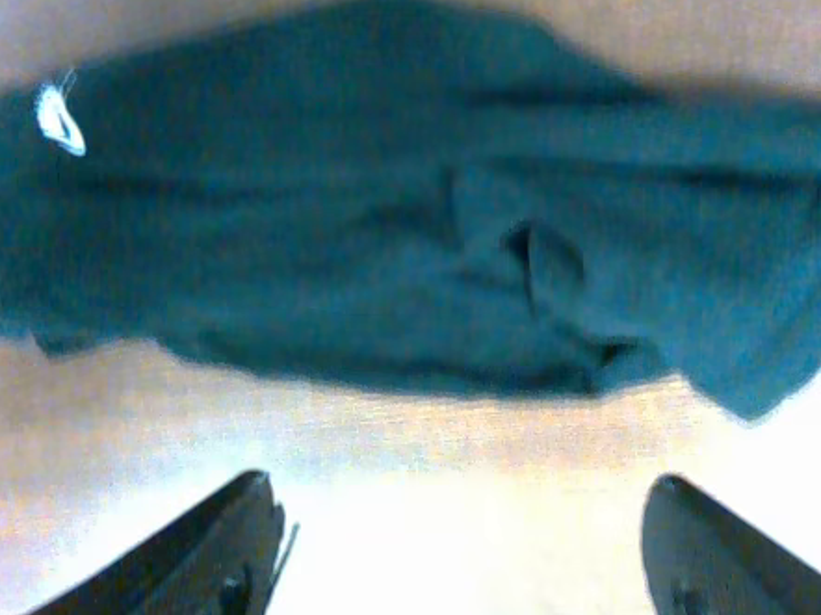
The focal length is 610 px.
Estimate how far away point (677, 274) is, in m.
0.235
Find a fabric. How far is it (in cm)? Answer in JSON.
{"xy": [379, 201], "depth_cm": 28.1}
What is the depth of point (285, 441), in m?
0.329
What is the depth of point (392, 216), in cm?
28.0
